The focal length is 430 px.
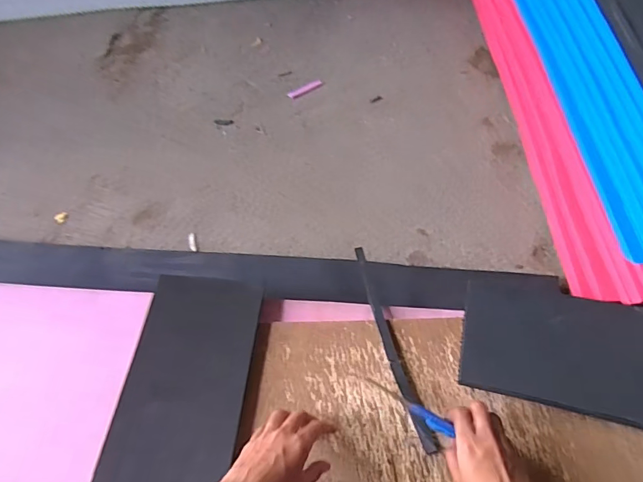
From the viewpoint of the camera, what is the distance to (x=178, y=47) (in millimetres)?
1094

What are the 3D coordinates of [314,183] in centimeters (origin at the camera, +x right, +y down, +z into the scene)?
(-1.3, -11.0, 82.4)

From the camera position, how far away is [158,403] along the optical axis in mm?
517

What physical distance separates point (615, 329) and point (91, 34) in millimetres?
1304

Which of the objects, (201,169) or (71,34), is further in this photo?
(71,34)

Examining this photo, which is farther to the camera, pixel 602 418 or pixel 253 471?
pixel 602 418

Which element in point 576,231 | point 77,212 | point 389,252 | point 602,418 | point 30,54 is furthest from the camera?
point 30,54

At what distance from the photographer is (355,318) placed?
57.1 centimetres

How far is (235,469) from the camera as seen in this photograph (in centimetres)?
39.0

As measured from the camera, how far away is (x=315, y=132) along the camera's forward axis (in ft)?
2.931

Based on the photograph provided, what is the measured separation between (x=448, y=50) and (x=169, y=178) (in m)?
0.704

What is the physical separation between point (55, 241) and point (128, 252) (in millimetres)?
138

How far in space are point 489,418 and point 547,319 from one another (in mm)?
177

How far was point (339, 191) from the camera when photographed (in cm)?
81.0

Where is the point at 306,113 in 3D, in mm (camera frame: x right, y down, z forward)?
(-33, -275, 923)

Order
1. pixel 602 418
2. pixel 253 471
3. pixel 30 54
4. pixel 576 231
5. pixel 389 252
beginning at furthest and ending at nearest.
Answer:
pixel 30 54 → pixel 389 252 → pixel 576 231 → pixel 602 418 → pixel 253 471

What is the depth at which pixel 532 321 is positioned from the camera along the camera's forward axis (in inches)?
21.59

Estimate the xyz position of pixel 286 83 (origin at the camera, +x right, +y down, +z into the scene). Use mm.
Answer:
(-81, -362, 986)

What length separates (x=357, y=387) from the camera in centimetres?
52.1

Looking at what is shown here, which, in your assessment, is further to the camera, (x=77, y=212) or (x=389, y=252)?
(x=77, y=212)

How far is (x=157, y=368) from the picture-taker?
0.532 metres

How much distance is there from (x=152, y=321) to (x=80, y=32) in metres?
0.951

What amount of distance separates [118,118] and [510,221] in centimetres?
85.3
